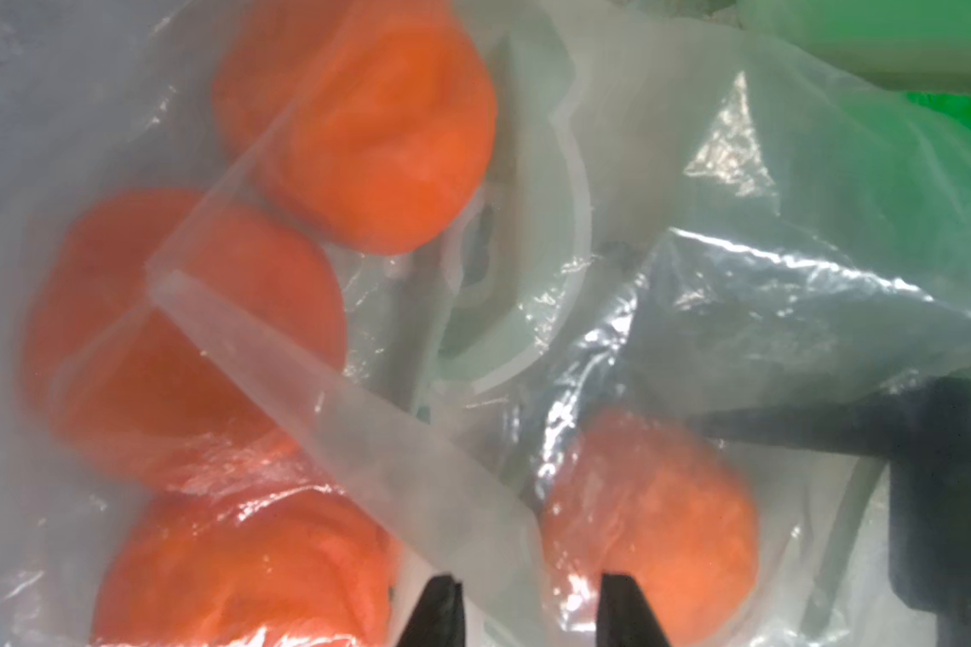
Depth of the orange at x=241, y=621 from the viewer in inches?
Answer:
about 5.6 in
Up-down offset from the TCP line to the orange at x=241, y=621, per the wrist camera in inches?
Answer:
down 1.9 in
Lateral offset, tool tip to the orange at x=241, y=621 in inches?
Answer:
left 2.8 in
